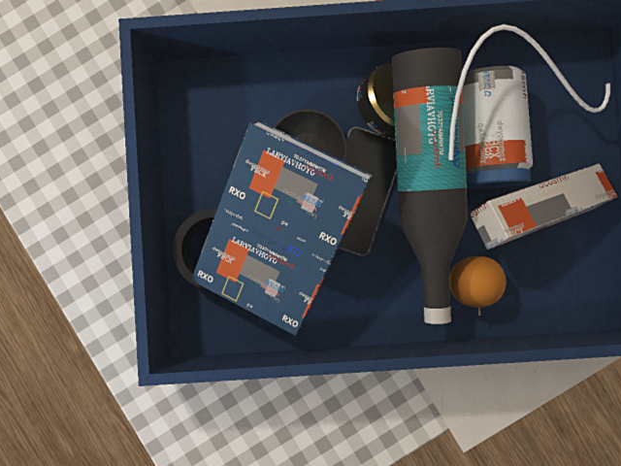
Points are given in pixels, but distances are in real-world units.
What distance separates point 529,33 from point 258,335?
50.8 centimetres

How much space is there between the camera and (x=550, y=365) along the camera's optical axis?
81.0 centimetres

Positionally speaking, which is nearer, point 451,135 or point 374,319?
point 451,135

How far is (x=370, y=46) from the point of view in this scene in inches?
32.30

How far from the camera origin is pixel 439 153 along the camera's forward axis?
695 mm

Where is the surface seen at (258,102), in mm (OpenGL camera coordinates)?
(-66, 166, -819)

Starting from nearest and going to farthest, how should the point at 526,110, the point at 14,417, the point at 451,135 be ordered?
the point at 451,135 → the point at 526,110 → the point at 14,417

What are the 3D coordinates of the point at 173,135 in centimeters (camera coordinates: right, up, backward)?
(-17.4, 12.4, -81.7)

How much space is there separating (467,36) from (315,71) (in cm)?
19.3

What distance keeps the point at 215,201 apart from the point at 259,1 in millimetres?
263

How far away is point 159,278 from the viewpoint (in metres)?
0.766

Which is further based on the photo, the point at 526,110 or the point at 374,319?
the point at 374,319

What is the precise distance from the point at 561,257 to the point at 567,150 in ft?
0.441

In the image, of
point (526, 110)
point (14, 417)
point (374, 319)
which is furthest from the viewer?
point (14, 417)

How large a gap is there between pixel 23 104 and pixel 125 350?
0.341 meters

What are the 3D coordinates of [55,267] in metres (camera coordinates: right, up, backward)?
(-0.323, -0.044, -0.814)

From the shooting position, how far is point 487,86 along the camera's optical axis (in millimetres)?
737

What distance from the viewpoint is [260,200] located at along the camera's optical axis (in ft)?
2.267

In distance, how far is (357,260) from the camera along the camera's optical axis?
0.812 m

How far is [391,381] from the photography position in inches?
31.85

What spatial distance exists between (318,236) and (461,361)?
0.202m

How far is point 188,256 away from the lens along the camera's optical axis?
0.805 meters
